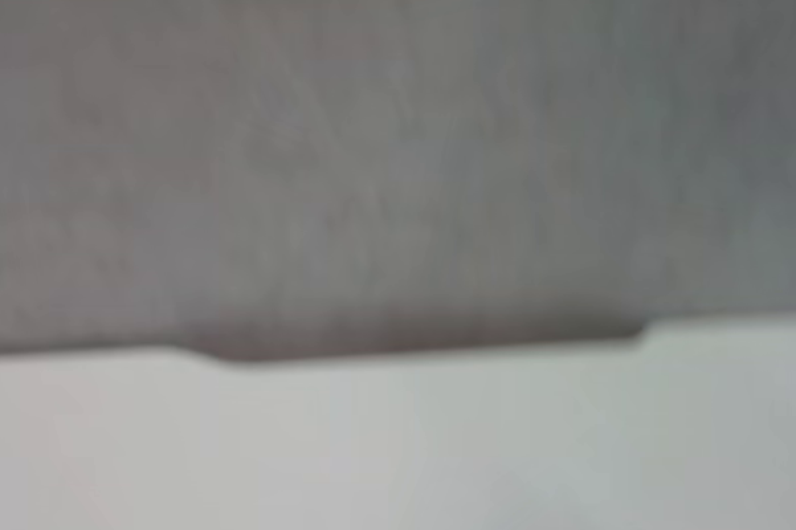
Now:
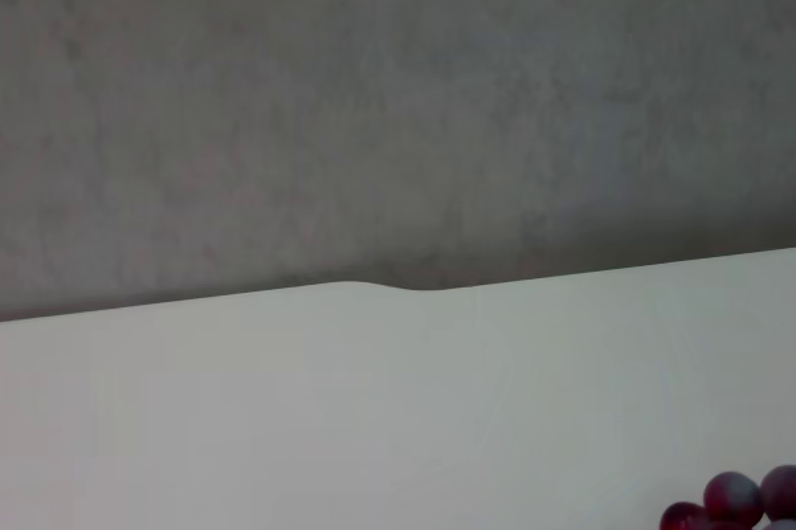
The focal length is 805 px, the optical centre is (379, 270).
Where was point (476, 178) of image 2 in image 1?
[305, 266]
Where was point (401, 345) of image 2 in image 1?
[225, 427]
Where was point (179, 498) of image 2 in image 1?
out of view
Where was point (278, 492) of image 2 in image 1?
out of view
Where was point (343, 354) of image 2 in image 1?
[168, 434]
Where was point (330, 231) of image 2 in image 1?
[160, 301]
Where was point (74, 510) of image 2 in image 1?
out of view
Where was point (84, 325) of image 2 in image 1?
out of view
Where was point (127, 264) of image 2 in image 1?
out of view
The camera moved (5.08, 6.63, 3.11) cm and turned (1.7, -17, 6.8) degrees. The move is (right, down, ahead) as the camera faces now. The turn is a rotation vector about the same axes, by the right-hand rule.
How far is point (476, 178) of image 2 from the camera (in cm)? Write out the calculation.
In image 1: (305, 266)
Lens distortion: small
With the camera's turn undone = (305, 266) rotated by (-1.7, 17, -6.8) degrees = (547, 285)
Disparity in y = 285 - 178 = 107 px
Pixels from centre = 285 - 270 = 15 px
Depth = (focal length * move down - pixels from centre * move ahead) / disparity = (805 * 6.63 - 15 * 3.11) / 107 = (5337.15 - 46.65) / 107 = 5290.5 / 107 = 49.4 cm
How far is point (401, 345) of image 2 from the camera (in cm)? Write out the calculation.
In image 1: (225, 427)
Lens distortion: small
With the camera's turn undone = (225, 427) rotated by (-1.7, 17, -6.8) degrees = (486, 453)
Disparity in y = 453 - 345 = 108 px
Pixels from centre = 453 - 270 = 183 px
Depth = (focal length * move down - pixels from centre * move ahead) / disparity = (805 * 6.63 - 183 * 3.11) / 108 = (5337.15 - 569.13) / 108 = 4768.02 / 108 = 44.1 cm
